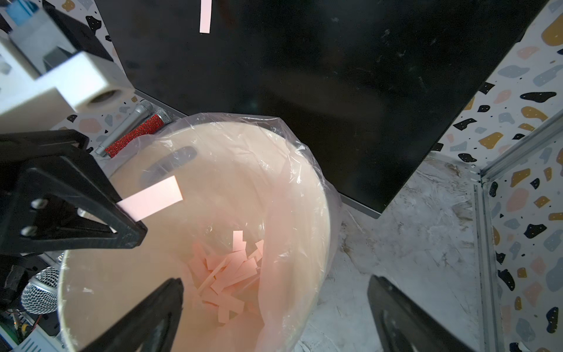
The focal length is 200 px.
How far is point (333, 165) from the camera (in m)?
0.296
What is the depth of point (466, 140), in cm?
57.1
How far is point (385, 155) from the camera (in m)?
0.243
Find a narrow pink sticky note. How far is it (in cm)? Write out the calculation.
Location: (157, 197)
Edges: (145, 189), (156, 212)
Size in the image = sqrt((156 - 145)^2 + (212 - 189)^2) = 25 px
Physical size: about 1.9 cm
Depth = focal length * physical size / size in the image = 200 * 1.9 / 25 = 15.2 cm
